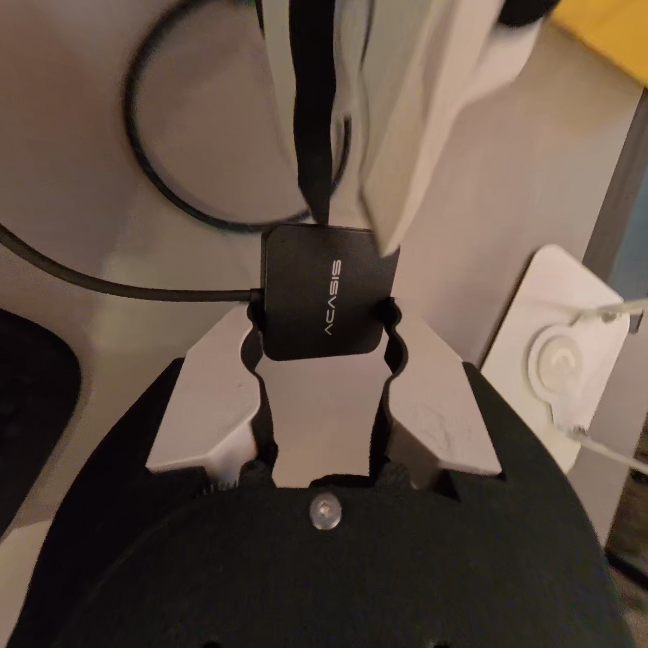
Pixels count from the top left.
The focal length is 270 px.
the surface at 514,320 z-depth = 0.283 m
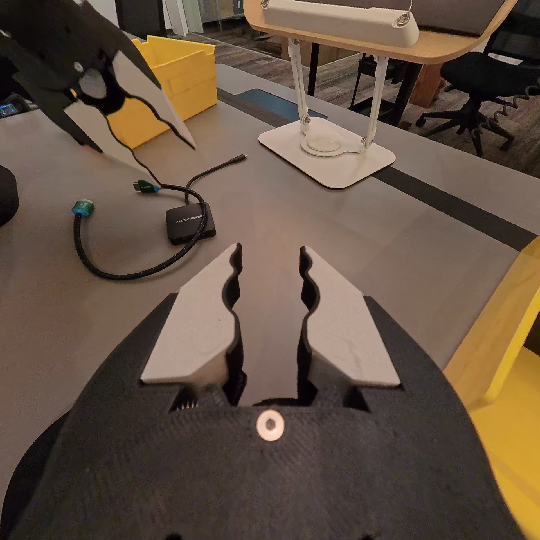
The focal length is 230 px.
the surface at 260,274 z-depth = 0.269 m
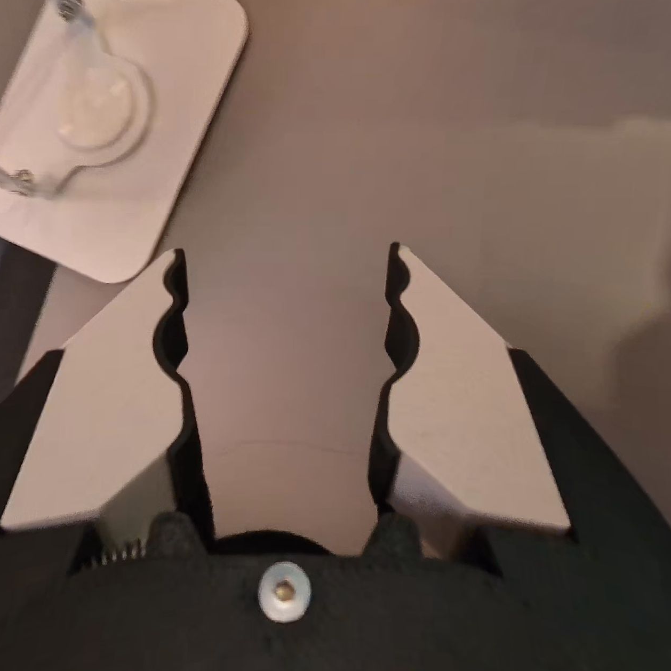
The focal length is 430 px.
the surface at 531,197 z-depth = 0.274 m
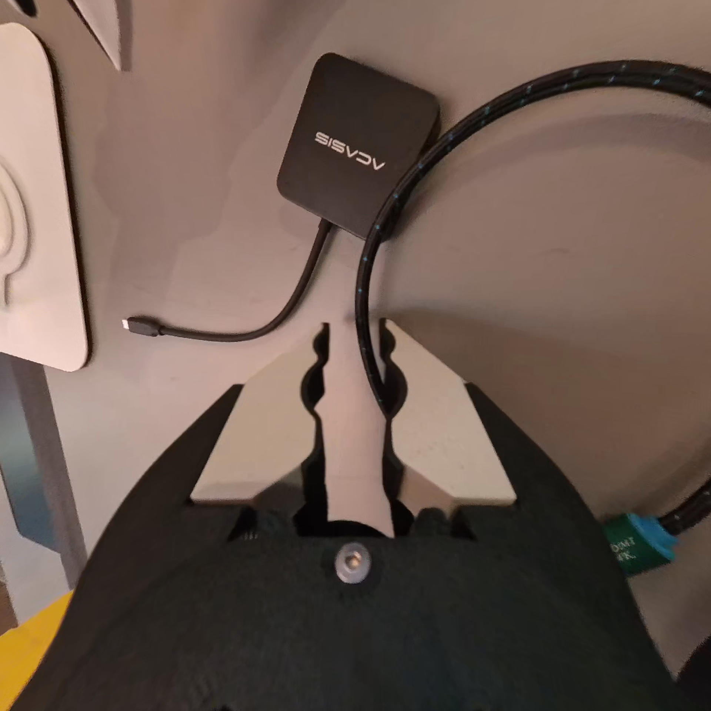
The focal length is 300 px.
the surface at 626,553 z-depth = 0.130 m
